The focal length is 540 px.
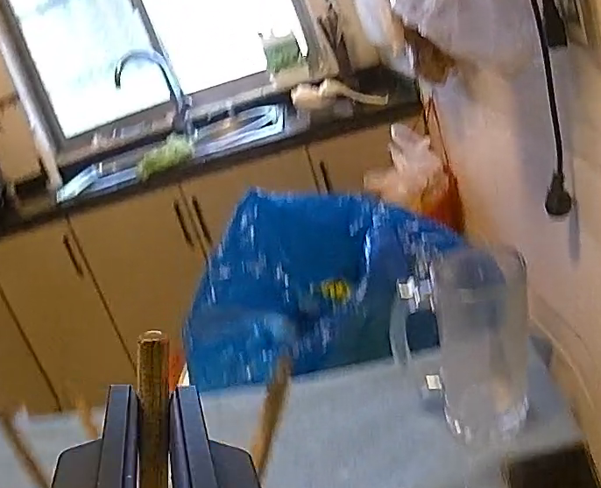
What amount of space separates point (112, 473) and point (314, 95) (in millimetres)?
1453

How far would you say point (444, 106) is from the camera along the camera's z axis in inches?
45.26

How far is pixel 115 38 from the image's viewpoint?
76.34 inches

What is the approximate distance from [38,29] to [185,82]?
672 millimetres

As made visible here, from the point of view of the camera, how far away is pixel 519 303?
0.399 m

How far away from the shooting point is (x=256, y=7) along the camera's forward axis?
1.888 metres

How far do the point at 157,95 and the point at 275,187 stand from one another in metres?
0.839

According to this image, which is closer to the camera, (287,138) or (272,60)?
(287,138)

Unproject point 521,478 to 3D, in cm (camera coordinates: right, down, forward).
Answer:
(19.0, 17.9, 38.0)

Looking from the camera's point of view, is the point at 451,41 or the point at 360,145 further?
the point at 360,145

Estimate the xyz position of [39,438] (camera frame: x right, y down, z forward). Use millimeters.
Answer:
(-304, 239, 564)

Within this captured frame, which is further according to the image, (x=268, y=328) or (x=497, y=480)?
(x=268, y=328)

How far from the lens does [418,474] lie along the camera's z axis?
42.4cm

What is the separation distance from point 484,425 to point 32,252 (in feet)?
4.889

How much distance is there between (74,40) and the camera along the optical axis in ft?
6.351

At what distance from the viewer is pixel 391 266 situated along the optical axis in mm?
686

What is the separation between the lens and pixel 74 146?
2055 millimetres

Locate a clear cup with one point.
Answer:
(479,349)
